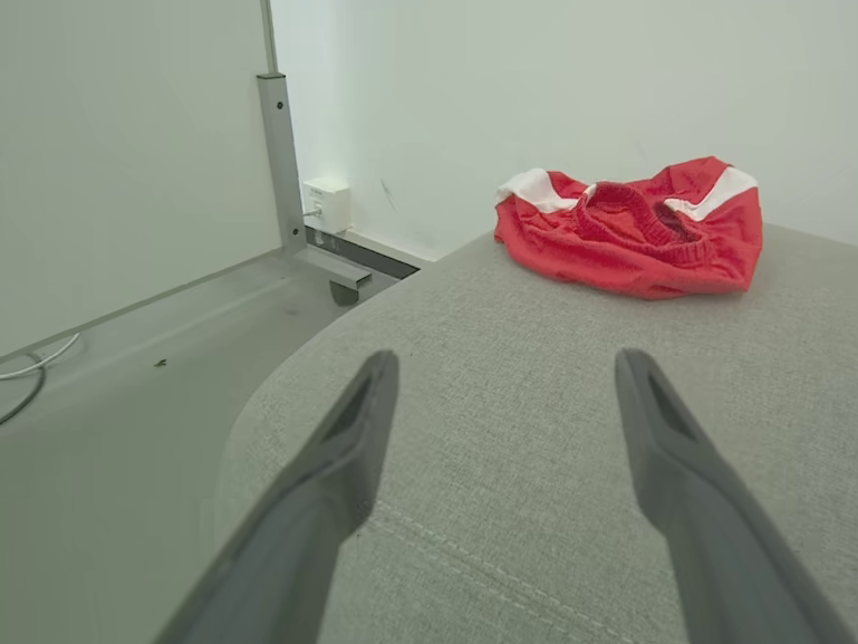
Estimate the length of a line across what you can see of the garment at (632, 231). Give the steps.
Physical size ~ 19.7 cm
Opposite edges: (497, 240), (761, 223)
Size in pixels = sqrt((761 - 497)**2 + (240 - 223)**2) = 265 px
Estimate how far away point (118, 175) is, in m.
0.750
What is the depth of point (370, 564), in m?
0.234
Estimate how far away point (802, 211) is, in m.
0.687
